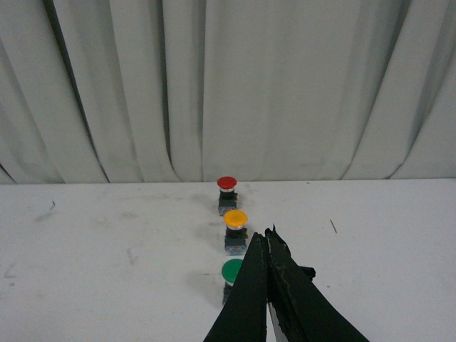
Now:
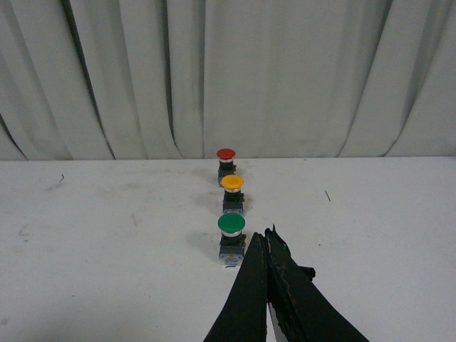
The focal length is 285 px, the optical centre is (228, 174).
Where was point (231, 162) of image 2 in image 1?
[232, 191]
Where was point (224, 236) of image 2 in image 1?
[228, 285]
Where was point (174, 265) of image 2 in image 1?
[175, 314]
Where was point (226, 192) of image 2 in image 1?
[228, 229]
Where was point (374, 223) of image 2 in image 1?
[384, 259]
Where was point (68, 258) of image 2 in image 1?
[59, 306]
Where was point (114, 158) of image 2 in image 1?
[108, 181]
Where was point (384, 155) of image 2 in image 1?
[389, 177]
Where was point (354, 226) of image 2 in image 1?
[363, 263]
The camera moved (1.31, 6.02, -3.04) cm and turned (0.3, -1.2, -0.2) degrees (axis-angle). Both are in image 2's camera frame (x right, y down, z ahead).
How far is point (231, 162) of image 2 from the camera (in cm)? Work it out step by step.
In image 1: (232, 191)
Lens distortion: small
Without the rotation = (232, 191) rotated by (-0.3, 1.2, 0.2) degrees = (238, 193)
Shift in y = 193 − 162 = 31 px
Pixels from centre = 193 − 174 = 19 px
Depth = (focal length × move down − pixels from centre × move ahead) ÷ shift = (285 × 6.02 − 19 × (-3.04)) ÷ 31 = (1715.7 − (-57.76)) ÷ 31 = 1773.46 ÷ 31 = 57.2 cm
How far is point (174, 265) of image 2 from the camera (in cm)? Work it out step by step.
In image 1: (175, 314)
Lens distortion: small
Without the rotation = (175, 314) rotated by (-0.3, 1.2, 0.2) degrees = (181, 315)
Shift in y = 315 − 265 = 50 px
Pixels from centre = 315 − 174 = 141 px
Depth = (focal length × move down − pixels from centre × move ahead) ÷ shift = (285 × 6.02 − 141 × (-3.04)) ÷ 50 = (1715.7 − (-428.64)) ÷ 50 = 2144.34 ÷ 50 = 42.9 cm
